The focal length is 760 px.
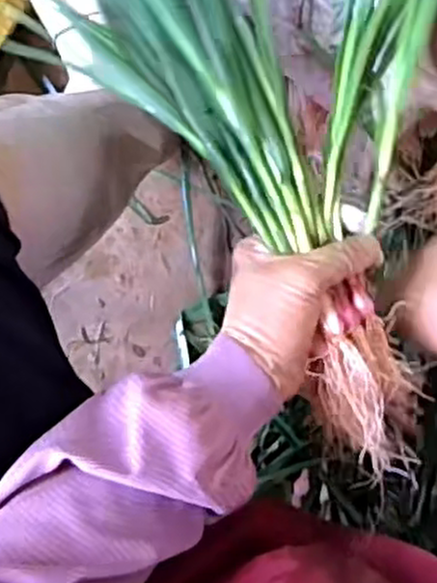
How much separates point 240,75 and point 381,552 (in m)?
0.310

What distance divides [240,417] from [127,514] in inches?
2.97

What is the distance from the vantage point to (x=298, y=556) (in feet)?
1.440

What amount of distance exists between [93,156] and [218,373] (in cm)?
20.3

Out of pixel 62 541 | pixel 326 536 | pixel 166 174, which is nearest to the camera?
pixel 62 541

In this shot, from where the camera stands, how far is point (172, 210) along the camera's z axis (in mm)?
760

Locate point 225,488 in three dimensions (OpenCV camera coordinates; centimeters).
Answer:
(0.4, 10.0, 39.5)

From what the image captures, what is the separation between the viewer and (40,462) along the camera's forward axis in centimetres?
37.7

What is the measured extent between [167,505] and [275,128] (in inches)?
8.79

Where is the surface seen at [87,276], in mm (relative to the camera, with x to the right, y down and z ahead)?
(-131, -16, 761)

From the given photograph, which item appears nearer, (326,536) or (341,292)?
(341,292)

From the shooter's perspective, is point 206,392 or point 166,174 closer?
point 206,392

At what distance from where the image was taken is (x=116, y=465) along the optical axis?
375 mm

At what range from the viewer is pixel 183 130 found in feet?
1.523

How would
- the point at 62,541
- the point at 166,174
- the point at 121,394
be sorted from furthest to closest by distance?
1. the point at 166,174
2. the point at 121,394
3. the point at 62,541

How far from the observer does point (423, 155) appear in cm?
61.2

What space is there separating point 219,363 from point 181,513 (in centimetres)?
7.9

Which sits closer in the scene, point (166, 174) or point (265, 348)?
point (265, 348)

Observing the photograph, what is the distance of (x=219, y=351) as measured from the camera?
0.422 metres

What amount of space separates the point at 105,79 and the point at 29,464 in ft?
0.819

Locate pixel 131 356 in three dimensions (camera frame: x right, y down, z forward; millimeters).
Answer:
(-87, 64, 771)

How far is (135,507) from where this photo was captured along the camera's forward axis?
0.388 metres

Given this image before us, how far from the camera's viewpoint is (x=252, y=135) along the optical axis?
0.448m
